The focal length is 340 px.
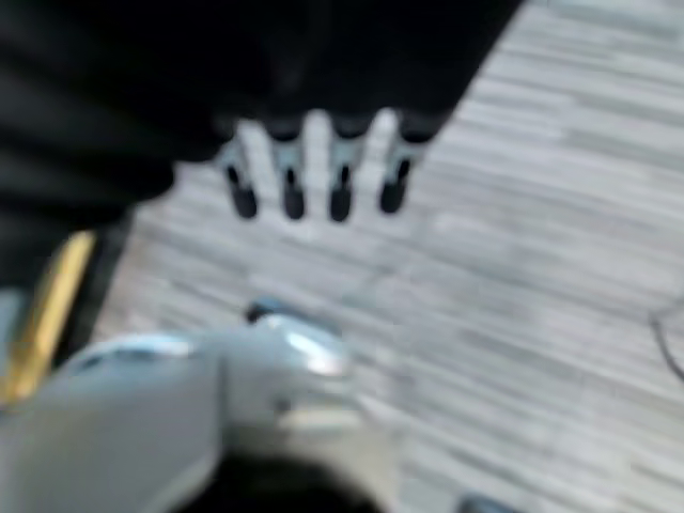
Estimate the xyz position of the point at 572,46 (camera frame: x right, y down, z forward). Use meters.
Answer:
(0.392, -0.361, 0.534)

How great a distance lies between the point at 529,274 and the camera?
51.1cm

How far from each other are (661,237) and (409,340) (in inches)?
14.85

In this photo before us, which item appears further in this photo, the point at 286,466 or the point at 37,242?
the point at 286,466

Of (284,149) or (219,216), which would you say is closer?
(284,149)

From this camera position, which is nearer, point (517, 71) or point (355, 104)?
point (355, 104)

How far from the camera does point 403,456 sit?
0.521 m

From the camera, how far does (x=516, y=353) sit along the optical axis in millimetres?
500

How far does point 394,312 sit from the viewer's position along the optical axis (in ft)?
1.819

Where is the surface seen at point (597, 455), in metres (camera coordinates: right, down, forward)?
(0.370, 0.249, 0.457)

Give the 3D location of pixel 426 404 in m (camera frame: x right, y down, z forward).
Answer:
(0.156, 0.204, 0.523)

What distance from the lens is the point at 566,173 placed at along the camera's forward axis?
0.515 meters

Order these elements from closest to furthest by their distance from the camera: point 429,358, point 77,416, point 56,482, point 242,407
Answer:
point 56,482
point 77,416
point 242,407
point 429,358

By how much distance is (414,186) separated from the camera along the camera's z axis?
576 millimetres

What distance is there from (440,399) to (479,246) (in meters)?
0.246

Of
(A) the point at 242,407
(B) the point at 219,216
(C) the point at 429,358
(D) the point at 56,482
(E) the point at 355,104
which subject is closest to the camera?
(E) the point at 355,104

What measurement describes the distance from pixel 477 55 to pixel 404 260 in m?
0.509

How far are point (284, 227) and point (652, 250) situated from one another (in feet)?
1.840

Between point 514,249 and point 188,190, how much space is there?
24.09 inches

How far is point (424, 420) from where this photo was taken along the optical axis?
520 mm

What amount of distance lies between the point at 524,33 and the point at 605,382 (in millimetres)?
556

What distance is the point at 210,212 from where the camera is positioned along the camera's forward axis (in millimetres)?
675

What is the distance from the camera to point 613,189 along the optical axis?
495mm
